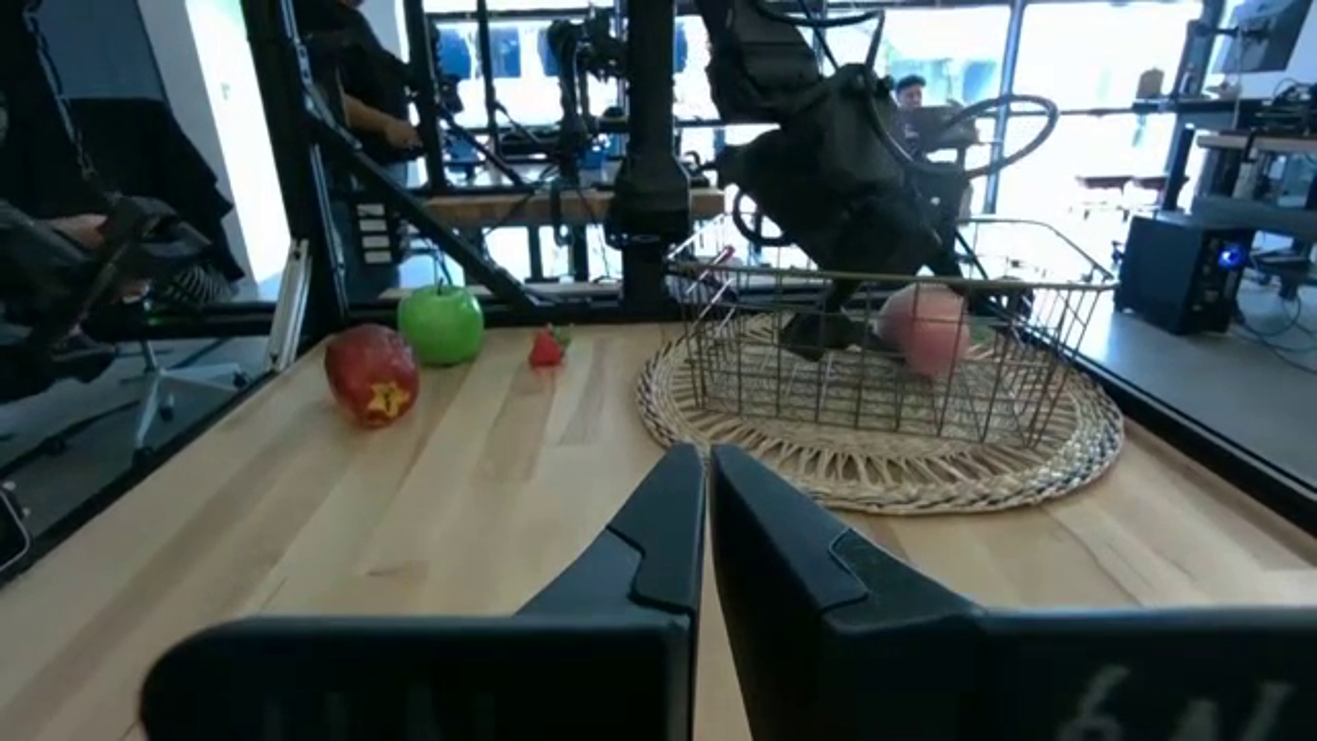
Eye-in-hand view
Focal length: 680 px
Measured from the camera's view, what's the offset of the red apple @ (373, 373) from the green apple @ (441, 318) in left/right, up/down and forward/back? In inches, please. Use signs: + is left and down and forward.
Answer: +0.7, +2.0, -4.4
With the gripper fingers opening to 7 inches, is the green apple @ (441, 318) too wide to fit between them? Answer yes or no.
Answer: No.
Is the red apple @ (373, 373) too wide to fit in a gripper that opens to 6 inches? Answer yes or no.
Answer: No.
